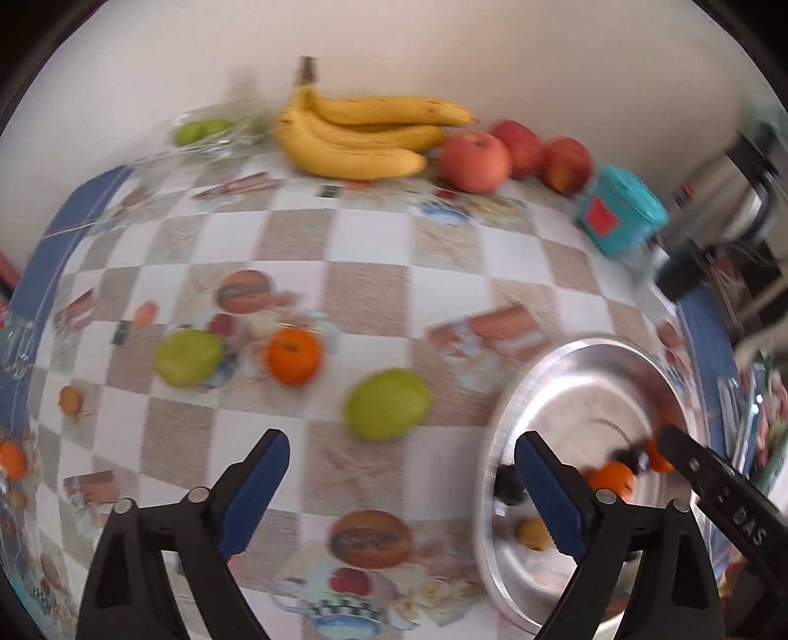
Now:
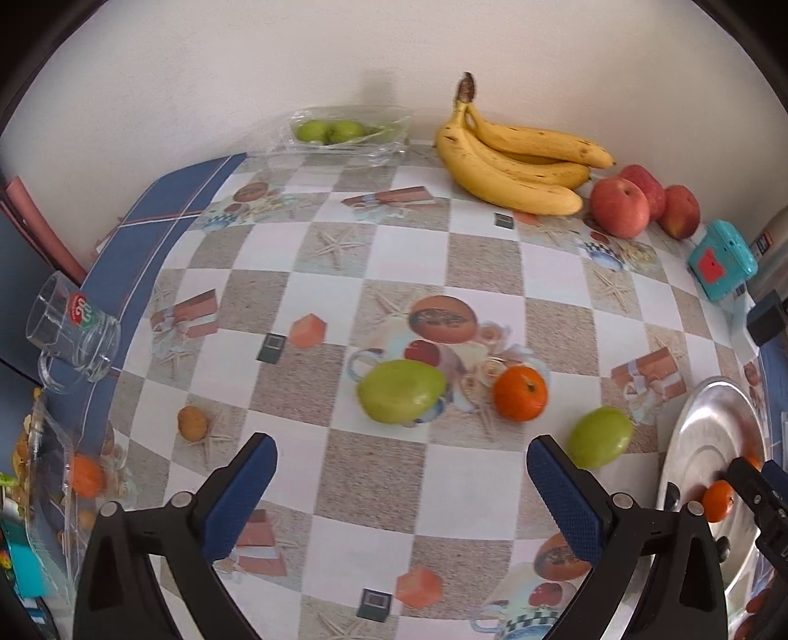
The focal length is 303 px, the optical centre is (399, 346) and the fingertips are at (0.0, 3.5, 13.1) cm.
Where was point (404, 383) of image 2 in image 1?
[181, 349]
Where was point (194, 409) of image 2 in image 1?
[70, 388]
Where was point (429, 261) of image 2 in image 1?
[243, 239]
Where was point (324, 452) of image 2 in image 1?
[146, 417]
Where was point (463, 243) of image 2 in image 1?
[280, 219]
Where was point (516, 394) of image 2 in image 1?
[276, 355]
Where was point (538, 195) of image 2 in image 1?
[366, 160]
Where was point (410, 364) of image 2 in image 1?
[197, 333]
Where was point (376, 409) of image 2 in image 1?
[167, 375]
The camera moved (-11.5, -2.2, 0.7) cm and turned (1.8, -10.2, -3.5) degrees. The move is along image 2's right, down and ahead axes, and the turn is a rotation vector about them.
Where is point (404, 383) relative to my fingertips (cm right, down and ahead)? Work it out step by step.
In image 1: (181, 349)
Lens distortion: too large to triangulate
Estimated depth ≈ 17.5 cm
Right of the camera = (x − centre x) × depth ÷ focal length = (404 − 399) × 17.5 ÷ 303 = 0.3 cm
Down from the camera = (y − centre y) × depth ÷ focal length = (383 − 346) × 17.5 ÷ 303 = 2.1 cm
Offset = (right, down, depth) − fingertips = (0.3, 2.1, 17.5) − (0.0, 3.5, 13.1) = (0.3, -1.4, 4.4) cm
Between the fingers? no
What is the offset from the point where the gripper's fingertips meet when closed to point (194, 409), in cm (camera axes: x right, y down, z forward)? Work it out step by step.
In image 1: (70, 388)
Lens distortion: too large to triangulate
Estimated depth ≈ 18.6 cm
Right of the camera ≈ -15.3 cm
Down from the camera ≈ 4.8 cm
Offset = (right, down, depth) − fingertips = (-15.3, 4.8, 18.6) − (0.0, 3.5, 13.1) = (-15.3, 1.3, 5.5) cm
Between the fingers? no
